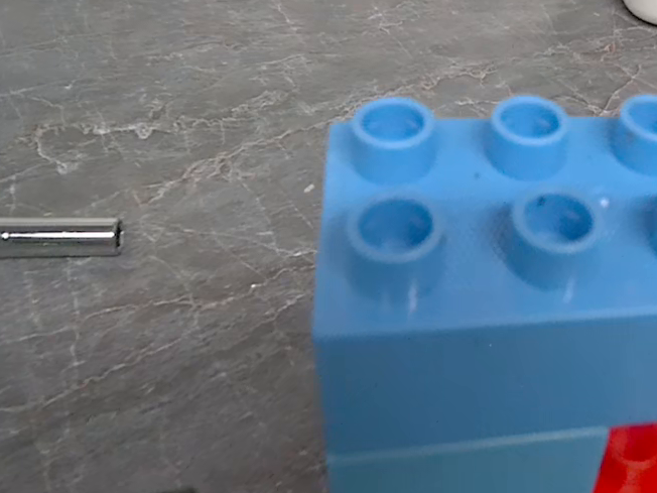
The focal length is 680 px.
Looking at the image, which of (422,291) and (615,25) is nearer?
(422,291)

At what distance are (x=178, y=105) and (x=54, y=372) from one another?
0.107 m

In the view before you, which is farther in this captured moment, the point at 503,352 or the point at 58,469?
the point at 58,469

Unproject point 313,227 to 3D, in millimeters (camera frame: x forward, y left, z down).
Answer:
(214, 2, -6)

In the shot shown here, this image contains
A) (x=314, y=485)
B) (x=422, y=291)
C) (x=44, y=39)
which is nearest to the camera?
(x=422, y=291)

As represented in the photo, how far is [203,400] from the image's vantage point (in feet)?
0.578

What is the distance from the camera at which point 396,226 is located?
0.228ft

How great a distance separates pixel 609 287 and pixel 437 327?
17mm

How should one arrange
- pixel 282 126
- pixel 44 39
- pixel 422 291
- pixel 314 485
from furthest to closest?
pixel 44 39
pixel 282 126
pixel 314 485
pixel 422 291

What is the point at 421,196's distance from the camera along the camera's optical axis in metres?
0.068

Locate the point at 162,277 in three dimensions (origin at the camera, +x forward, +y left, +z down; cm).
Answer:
(20.5, 4.1, 0.7)

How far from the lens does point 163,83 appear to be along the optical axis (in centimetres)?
27.3

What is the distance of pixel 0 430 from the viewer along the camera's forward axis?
0.177 m

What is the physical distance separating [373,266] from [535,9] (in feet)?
0.945

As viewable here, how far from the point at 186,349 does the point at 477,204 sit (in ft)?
0.416

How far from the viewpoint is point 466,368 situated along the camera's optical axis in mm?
67

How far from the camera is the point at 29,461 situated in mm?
171

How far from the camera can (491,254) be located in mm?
67

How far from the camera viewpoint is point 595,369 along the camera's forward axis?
0.219 ft

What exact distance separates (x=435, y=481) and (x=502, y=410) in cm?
1.3

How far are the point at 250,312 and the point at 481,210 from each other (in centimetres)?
12.8

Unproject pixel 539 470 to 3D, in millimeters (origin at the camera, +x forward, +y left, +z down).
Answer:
(79, -25, 25)

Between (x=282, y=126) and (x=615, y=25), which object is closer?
(x=282, y=126)
